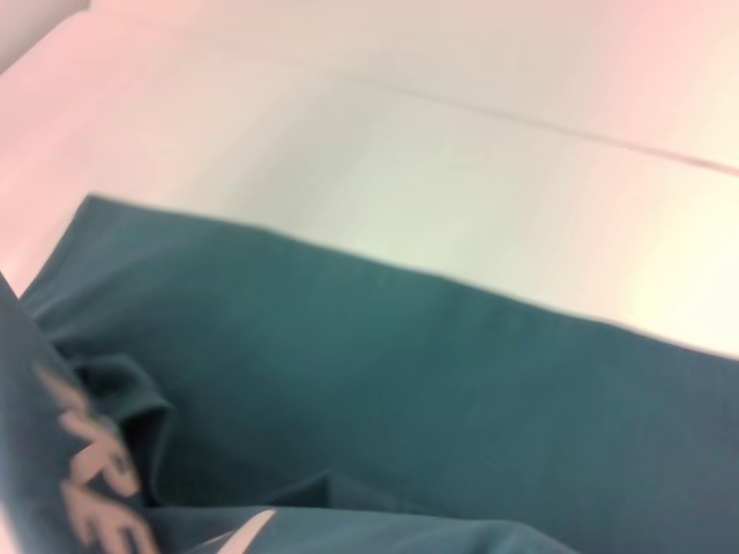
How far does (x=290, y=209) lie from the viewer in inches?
20.28

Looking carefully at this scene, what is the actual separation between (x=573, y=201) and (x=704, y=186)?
2.92 inches

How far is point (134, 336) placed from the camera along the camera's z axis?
484mm

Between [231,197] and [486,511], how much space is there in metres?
0.313

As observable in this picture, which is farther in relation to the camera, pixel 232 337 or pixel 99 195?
pixel 99 195

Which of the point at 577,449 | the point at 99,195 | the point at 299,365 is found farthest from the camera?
the point at 99,195

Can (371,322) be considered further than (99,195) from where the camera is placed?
No

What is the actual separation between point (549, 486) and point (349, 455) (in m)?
0.108

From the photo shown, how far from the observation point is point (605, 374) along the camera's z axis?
1.201ft

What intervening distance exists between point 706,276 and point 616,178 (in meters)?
0.088

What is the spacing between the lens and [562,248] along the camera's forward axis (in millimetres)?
422

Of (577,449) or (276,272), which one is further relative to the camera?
(276,272)

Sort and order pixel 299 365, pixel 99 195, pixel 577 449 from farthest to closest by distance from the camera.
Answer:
pixel 99 195, pixel 299 365, pixel 577 449

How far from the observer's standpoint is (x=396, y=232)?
0.471 m

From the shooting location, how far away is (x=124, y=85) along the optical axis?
0.680 meters

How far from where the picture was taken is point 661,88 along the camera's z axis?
469 mm

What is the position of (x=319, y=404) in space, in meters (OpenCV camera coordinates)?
(-0.034, 0.074, 0.410)

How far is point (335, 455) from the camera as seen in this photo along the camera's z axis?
38.7 centimetres

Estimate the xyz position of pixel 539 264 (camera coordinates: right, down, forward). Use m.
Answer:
(0.098, -0.009, 0.420)

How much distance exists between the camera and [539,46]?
20.84 inches

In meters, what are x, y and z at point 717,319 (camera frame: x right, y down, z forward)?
(0.177, 0.021, 0.368)

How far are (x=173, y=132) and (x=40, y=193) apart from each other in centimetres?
12.9

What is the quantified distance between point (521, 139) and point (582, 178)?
0.057 metres
